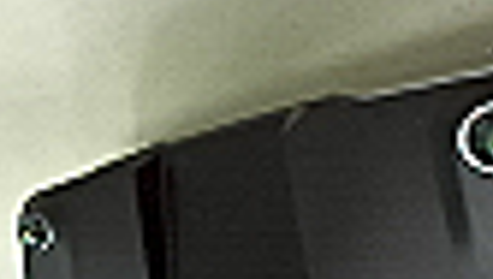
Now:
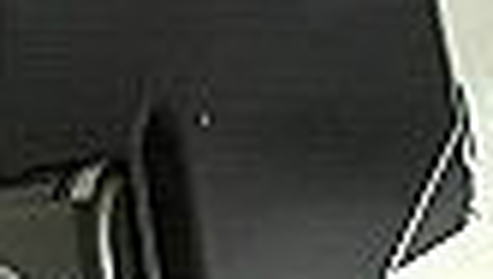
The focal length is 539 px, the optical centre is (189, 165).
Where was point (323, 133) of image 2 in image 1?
out of view
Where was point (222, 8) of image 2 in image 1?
[386, 249]
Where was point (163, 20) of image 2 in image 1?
[329, 254]
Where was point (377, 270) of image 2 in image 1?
out of view
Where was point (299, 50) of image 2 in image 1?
out of view
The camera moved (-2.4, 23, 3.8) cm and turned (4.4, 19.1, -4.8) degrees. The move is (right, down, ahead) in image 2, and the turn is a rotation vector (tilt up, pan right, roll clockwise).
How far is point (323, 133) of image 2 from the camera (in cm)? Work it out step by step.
Same point in image 1: out of view, so can't triangulate
Depth ~ 38.7 cm
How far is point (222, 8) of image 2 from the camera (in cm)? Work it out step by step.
Same point in image 1: (386, 249)
Lens distortion: small
Corrected for the turn = (386, 249) rotated by (-4.4, -19.1, 4.8) degrees = (191, 294)
Parallax in y = 294 - 8 = 286 px
Pixels from centre = 294 - 165 = 129 px
Depth = (focal length * move down - pixels from centre * move ahead) / parallax = (539 * 23 - 129 * 3.8) / 286 = (12397 - 490.2) / 286 = 11906.8 / 286 = 41.6 cm
